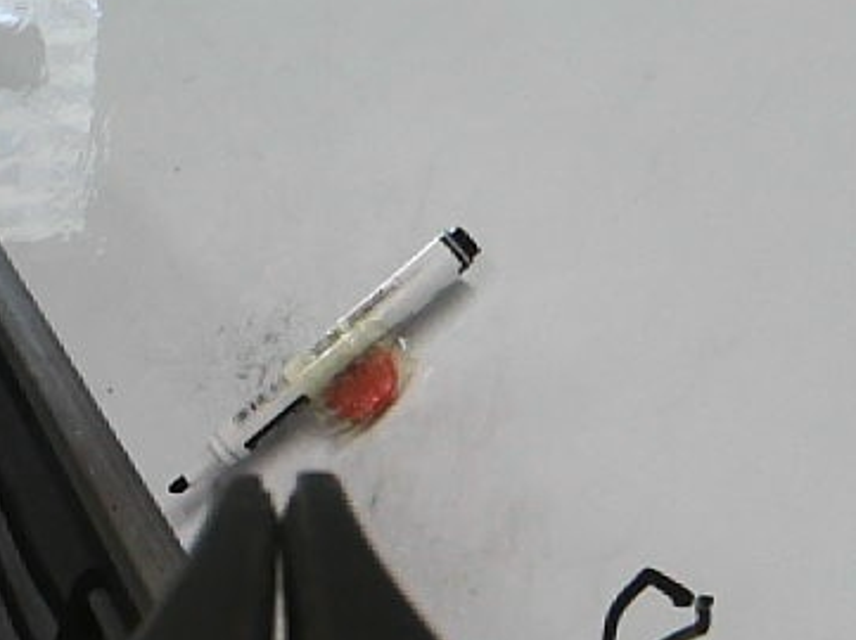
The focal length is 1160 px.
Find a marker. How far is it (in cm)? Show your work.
Position in the image: (416, 283)
Endpoints: (172, 489), (470, 239)
Span in pixels = √((470 − 172)² + (489 − 239)²) = 389 px
Physical span ≈ 14.2 cm
Depth = focal length × physical span / span in pixels = 1160 × 14.2 / 389 = 42.3 cm
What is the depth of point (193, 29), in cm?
61.8
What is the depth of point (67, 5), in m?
0.707
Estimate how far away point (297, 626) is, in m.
0.086
